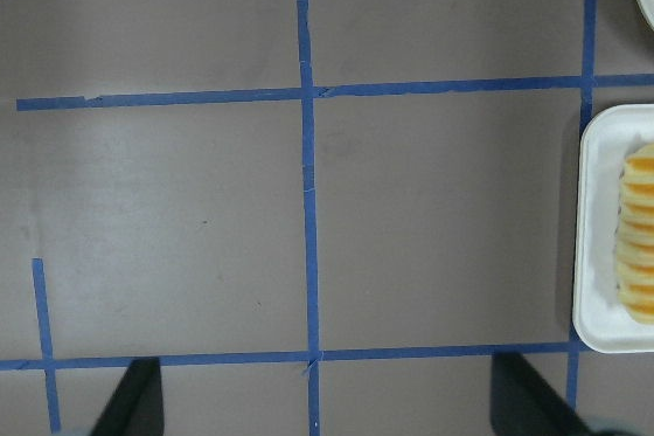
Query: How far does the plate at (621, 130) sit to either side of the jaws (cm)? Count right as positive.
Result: 28.1
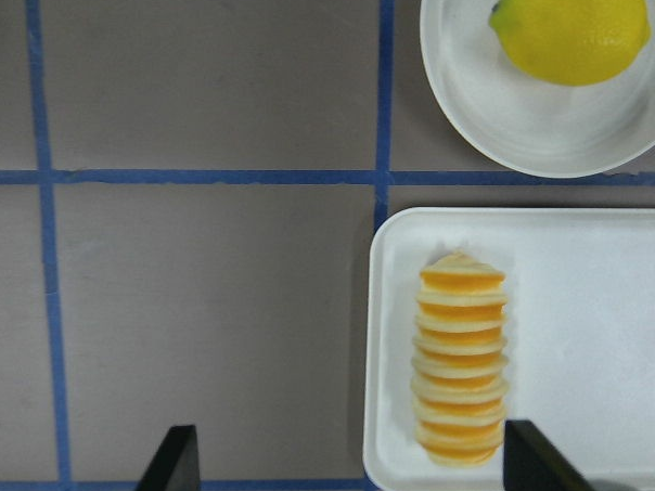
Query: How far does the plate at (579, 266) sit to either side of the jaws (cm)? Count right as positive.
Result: 18.8
